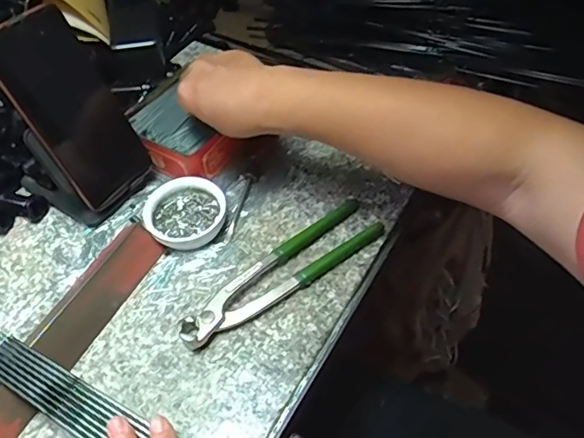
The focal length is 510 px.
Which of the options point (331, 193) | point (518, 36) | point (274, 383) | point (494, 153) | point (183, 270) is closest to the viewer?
point (494, 153)

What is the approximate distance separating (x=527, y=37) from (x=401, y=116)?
1.094 feet

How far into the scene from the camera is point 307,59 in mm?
706

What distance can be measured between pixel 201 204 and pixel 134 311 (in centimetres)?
11.7

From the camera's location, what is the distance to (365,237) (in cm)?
46.9

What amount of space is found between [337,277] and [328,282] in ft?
0.033

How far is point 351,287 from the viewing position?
445 mm

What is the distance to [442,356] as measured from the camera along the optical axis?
3.283ft

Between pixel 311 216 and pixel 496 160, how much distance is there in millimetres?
191

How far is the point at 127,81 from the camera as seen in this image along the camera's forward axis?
599mm

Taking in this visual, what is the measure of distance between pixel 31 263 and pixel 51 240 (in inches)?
1.11

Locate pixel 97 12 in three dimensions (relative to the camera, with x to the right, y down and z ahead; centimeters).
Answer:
(-23.1, -24.5, 61.1)

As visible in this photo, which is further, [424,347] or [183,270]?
[424,347]

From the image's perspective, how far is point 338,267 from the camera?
0.456 metres

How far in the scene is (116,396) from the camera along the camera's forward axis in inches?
15.37

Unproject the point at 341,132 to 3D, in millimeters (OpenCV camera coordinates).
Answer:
(38, -66, 393)

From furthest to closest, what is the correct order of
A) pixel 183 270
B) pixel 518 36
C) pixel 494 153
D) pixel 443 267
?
pixel 443 267 > pixel 518 36 > pixel 183 270 > pixel 494 153

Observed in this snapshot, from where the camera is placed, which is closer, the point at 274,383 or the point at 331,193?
the point at 274,383

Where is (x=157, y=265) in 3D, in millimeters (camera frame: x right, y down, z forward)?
(-121, 42, 462)

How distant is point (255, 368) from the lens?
0.401 m

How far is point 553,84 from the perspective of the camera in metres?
0.577

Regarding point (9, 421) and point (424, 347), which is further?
point (424, 347)

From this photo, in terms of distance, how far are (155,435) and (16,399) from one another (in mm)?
112
